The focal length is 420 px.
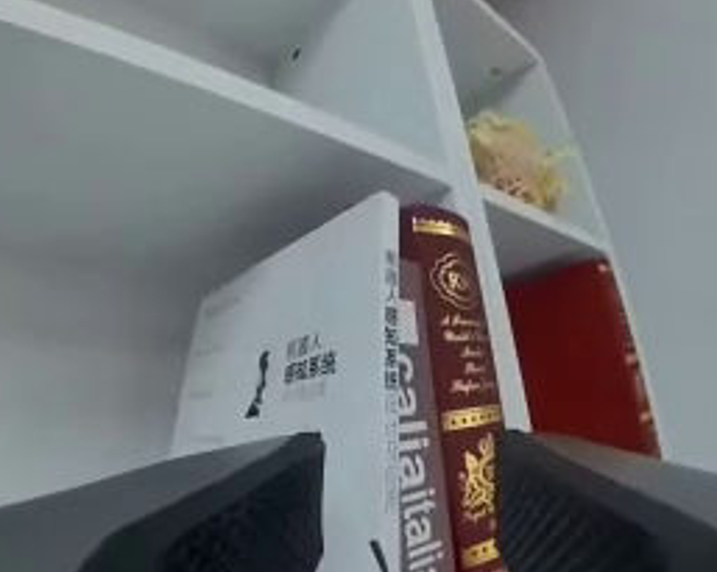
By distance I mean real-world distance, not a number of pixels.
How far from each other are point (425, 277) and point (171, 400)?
23.2 cm

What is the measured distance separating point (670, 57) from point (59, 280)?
1019mm

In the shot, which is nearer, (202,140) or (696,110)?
(202,140)

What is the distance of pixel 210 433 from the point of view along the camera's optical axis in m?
0.182

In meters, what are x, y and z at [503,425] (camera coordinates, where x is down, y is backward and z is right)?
(0.072, -0.202, 0.071)

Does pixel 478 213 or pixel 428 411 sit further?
pixel 478 213

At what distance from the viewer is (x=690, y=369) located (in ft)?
1.993

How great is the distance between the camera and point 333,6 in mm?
415

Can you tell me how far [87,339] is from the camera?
295mm

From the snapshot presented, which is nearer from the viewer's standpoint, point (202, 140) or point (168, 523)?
point (168, 523)

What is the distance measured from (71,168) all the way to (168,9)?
0.337 meters

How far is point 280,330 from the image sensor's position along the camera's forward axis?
16.6cm

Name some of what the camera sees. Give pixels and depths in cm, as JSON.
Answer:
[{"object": "upright white book", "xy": [291, 375], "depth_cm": 15.6}, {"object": "shelf", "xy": [51, 54], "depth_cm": 12.8}]

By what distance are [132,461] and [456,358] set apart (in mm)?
251

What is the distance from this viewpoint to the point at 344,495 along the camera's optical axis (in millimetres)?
139

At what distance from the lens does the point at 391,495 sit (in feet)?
0.417

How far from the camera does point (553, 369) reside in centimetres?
41.7

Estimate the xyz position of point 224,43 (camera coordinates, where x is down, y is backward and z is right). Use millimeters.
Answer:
(-291, -458, -171)
